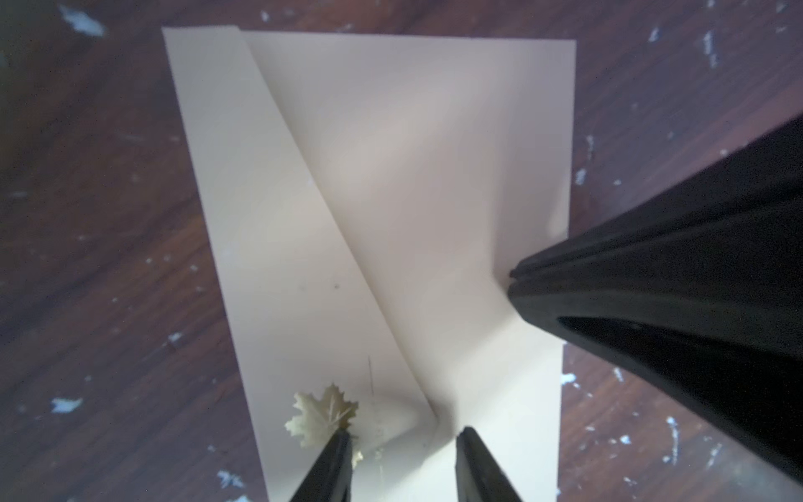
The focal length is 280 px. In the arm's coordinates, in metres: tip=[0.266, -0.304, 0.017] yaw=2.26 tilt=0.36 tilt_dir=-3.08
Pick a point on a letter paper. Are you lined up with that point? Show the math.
Letter paper: at (403, 478)
Where the gripper would land: (401, 417)
Offset right in the image ≈ 0.001 m
Offset up in the image ≈ -0.024 m
Image right, in the arm's axes = (cos(yaw), sin(yaw)) = (cos(2.26), sin(2.26)) = (-0.636, 0.772)
Image up, in the arm's axes = (-sin(yaw), cos(yaw)) = (-0.772, -0.636)
Move = offset right × image right + offset up × image up = 0.001 × (-0.636, 0.772) + (-0.024) × (-0.772, -0.636) = (0.018, 0.016) m
New position = tip + move = (0.266, -0.304) + (0.018, 0.016) = (0.284, -0.288) m
Length of the move = √(0.018² + 0.016²) = 0.024 m
Lined up (within 0.02 m)? 0.024 ≥ 0.02, so no
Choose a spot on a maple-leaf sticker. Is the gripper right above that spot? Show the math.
Maple-leaf sticker: at (324, 416)
Where the gripper would land: (401, 417)
Offset right in the image ≈ -0.024 m
Offset up in the image ≈ 0.003 m
Image right, in the arm's axes = (cos(yaw), sin(yaw)) = (cos(2.26), sin(2.26)) = (-0.636, 0.772)
Image up, in the arm's axes = (-sin(yaw), cos(yaw)) = (-0.772, -0.636)
Move = offset right × image right + offset up × image up = -0.024 × (-0.636, 0.772) + 0.003 × (-0.772, -0.636) = (0.013, -0.020) m
New position = tip + move = (0.266, -0.304) + (0.013, -0.020) = (0.279, -0.324) m
Length of the move = √(0.013² + (-0.020)²) = 0.024 m
Lined up (within 0.02 m)? 0.024 ≥ 0.02, so no
